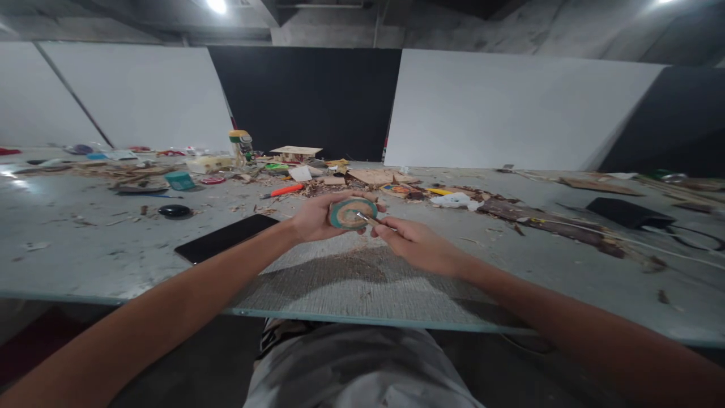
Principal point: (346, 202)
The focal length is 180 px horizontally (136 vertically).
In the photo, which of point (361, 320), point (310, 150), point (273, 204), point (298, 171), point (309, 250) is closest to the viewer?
point (361, 320)

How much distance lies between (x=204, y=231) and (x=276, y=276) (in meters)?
0.22

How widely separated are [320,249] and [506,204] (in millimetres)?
556

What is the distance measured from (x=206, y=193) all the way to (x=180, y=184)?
9.7cm

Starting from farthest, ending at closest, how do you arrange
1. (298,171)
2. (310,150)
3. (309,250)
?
(310,150), (298,171), (309,250)

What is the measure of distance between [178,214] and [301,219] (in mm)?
372

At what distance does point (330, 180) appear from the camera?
2.149ft

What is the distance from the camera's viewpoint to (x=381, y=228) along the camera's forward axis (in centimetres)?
23.9

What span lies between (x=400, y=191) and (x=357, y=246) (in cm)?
32.0

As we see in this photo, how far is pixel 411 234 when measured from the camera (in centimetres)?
22.0

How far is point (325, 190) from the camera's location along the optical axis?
58.9 centimetres

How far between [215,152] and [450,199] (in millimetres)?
1307

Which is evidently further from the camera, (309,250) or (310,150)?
(310,150)

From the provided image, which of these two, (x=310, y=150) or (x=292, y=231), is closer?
(x=292, y=231)

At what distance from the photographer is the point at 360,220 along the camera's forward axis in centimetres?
27.5

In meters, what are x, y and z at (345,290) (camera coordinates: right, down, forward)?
(-0.001, 0.159, 0.244)

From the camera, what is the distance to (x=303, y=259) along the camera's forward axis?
0.30 m

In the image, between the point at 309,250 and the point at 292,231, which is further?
the point at 309,250

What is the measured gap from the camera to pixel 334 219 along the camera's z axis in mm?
260

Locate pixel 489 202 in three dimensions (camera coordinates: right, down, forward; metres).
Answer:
(0.413, -0.001, 0.514)

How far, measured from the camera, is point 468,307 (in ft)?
0.75

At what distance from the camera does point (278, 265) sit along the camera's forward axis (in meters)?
0.28

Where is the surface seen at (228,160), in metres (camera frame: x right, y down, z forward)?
(-0.518, -0.249, 0.791)
